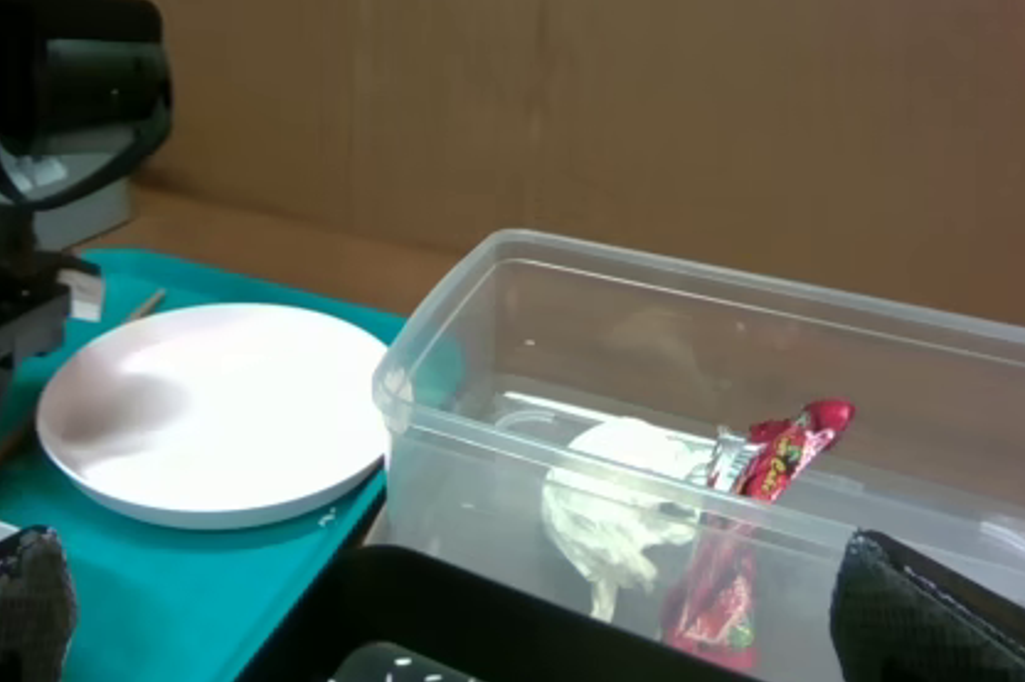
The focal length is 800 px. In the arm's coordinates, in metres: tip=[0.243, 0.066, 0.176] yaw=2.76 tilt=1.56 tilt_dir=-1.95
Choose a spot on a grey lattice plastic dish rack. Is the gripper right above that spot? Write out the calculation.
Grey lattice plastic dish rack: at (38, 176)
Going straight down, the gripper lands: below the image
Offset right in the image ≈ -0.162 m
Offset up in the image ≈ 0.228 m
Image right, in the arm's axes = (cos(yaw), sin(yaw)) = (cos(2.76), sin(2.76)) = (-0.928, 0.372)
Image up, in the arm's axes = (-sin(yaw), cos(yaw)) = (-0.372, -0.928)
Move = offset right · image right + offset up · image up = -0.162 · (-0.928, 0.372) + 0.228 · (-0.372, -0.928) = (0.066, -0.272) m
Goal = tip + move = (0.243, 0.066) + (0.066, -0.272) = (0.309, -0.206) m
Length of the move = √(0.066² + (-0.272)²) = 0.280 m
Lined up (within 0.02 m)? 0.280 ≥ 0.02, so no
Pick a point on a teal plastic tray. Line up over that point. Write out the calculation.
Teal plastic tray: at (190, 594)
Going straight down, the gripper lands: below the image
Offset right in the image ≈ -0.088 m
Offset up in the image ≈ 0.161 m
Image right, in the arm's axes = (cos(yaw), sin(yaw)) = (cos(2.76), sin(2.76)) = (-0.928, 0.372)
Image up, in the arm's axes = (-sin(yaw), cos(yaw)) = (-0.372, -0.928)
Move = offset right · image right + offset up · image up = -0.088 · (-0.928, 0.372) + 0.161 · (-0.372, -0.928) = (0.022, -0.182) m
Goal = tip + move = (0.243, 0.066) + (0.022, -0.182) = (0.265, -0.116) m
Length of the move = √(0.022² + (-0.182)²) = 0.183 m
Already lined up (within 0.02 m)? 0.183 ≥ 0.02, so no
